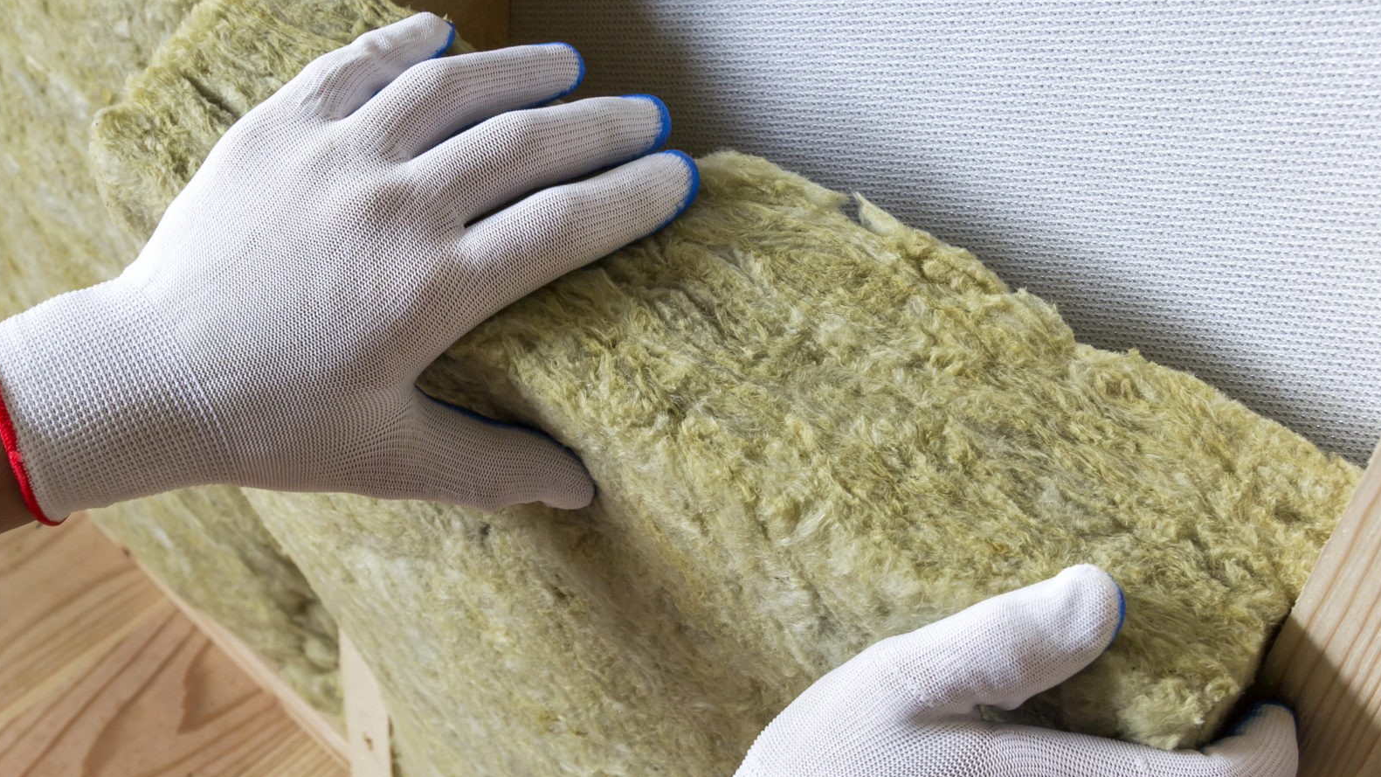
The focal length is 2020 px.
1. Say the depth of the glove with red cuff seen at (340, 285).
approximately 59.7 cm
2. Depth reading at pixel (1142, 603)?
approximately 54.0 cm
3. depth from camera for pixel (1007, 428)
approximately 57.4 cm
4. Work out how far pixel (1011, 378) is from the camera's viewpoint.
approximately 58.6 cm
